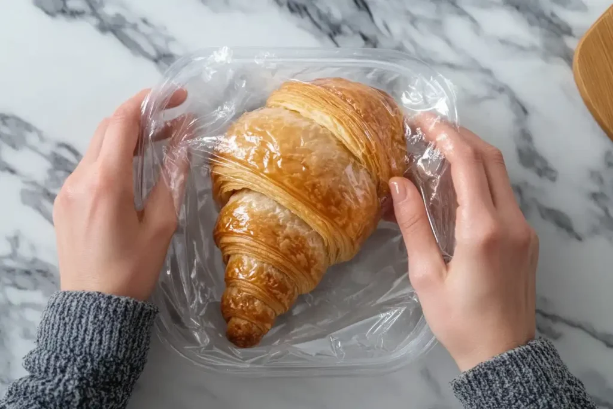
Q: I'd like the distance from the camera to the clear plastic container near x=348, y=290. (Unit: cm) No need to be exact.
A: 53 centimeters.
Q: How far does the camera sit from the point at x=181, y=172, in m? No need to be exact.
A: 0.51 meters.
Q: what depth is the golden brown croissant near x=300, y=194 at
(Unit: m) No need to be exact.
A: 0.47 meters.
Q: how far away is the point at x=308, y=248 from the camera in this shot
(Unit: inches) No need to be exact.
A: 19 inches.
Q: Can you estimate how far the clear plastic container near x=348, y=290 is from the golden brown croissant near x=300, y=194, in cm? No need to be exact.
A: 9 centimeters.
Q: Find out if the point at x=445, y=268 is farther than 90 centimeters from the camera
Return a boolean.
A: False
